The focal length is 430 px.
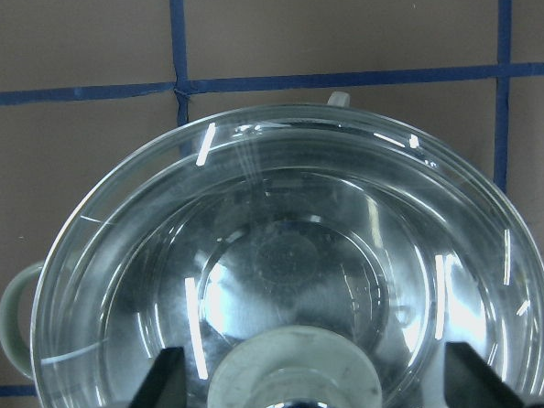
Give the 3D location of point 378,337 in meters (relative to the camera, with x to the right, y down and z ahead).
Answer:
(0.072, 0.090, 0.288)

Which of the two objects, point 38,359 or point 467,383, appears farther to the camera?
point 38,359

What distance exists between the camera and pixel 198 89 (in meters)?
0.317

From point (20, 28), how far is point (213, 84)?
5.73 inches

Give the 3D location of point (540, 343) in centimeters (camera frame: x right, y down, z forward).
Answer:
(13.1, 6.8, 20.5)

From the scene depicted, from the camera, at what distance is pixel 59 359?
7.86 inches

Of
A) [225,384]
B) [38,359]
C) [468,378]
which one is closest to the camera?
[468,378]

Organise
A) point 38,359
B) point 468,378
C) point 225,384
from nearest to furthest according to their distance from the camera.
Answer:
1. point 468,378
2. point 225,384
3. point 38,359

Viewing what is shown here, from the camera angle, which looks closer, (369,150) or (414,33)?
(369,150)

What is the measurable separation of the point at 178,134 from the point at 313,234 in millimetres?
126

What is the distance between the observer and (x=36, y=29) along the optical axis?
1.019ft

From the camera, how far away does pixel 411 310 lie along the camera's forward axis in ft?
0.892

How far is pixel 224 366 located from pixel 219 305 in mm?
115

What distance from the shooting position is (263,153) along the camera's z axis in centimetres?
20.0

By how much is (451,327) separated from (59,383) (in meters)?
0.210

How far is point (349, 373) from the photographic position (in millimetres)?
164

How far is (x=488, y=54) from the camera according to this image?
31.0 centimetres

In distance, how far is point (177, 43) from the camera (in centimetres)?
31.1

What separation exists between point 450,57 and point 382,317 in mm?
196

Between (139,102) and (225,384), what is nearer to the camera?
(225,384)

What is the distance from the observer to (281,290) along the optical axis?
0.290 m

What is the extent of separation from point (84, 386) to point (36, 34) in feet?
0.821

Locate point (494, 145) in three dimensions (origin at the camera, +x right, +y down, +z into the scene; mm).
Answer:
(169, -44, 320)
